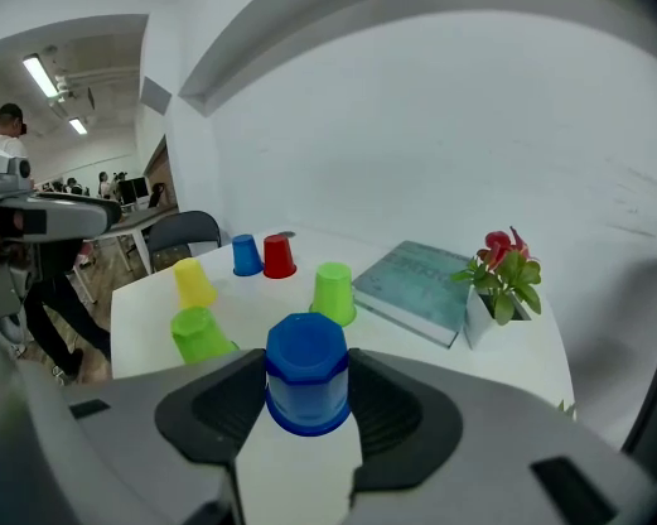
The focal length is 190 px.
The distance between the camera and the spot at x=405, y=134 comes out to 14.5 inches.
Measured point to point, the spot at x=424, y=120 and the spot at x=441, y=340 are 16.3 inches apart.
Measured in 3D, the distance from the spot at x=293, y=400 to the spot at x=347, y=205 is 20.1 inches.
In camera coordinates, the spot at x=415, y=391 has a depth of 2.2 inches.
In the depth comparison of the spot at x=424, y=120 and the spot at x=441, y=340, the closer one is the spot at x=441, y=340.
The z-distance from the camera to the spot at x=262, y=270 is 15.9 inches.
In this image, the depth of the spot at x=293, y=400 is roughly 3.6 inches.
